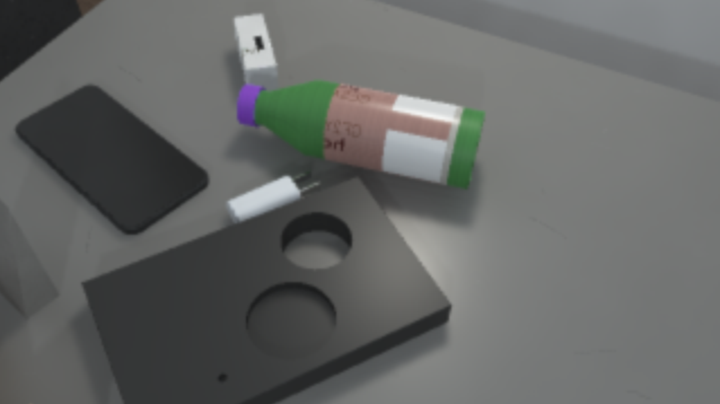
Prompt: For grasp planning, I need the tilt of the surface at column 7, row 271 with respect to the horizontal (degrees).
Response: 74°

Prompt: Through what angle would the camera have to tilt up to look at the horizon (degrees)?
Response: 49°

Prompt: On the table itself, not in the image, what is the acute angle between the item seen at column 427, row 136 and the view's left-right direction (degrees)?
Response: 15°

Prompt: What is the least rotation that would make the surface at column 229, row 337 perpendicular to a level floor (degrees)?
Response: 90°

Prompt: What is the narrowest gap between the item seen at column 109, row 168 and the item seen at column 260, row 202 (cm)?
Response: 2.9 cm

